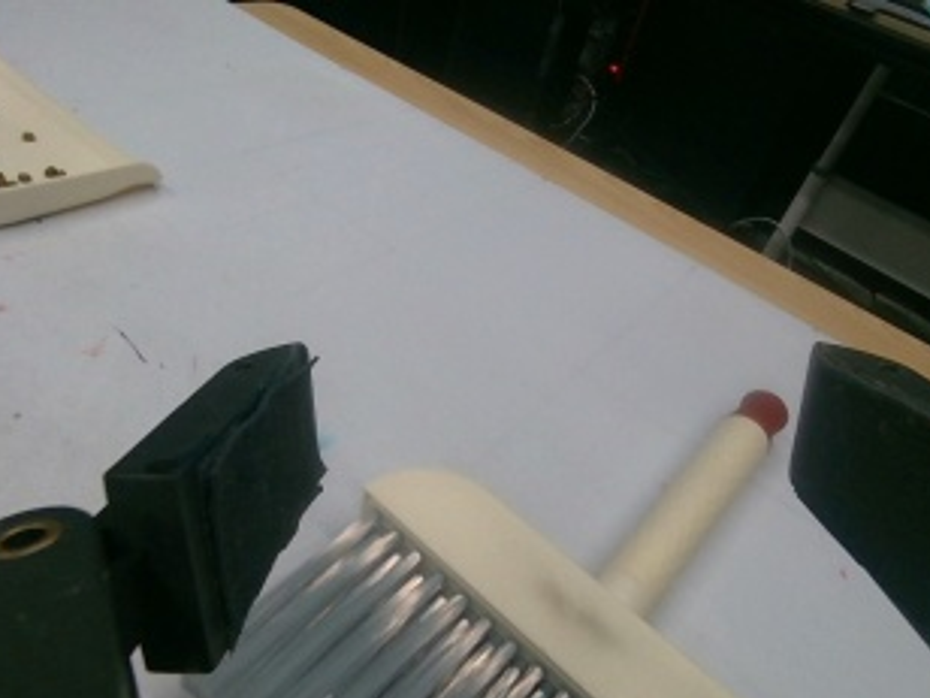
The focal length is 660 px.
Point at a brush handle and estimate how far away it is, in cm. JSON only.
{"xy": [644, 566], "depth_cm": 21.5}
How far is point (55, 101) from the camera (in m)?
0.374
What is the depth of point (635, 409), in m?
0.298
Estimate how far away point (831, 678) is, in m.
0.221
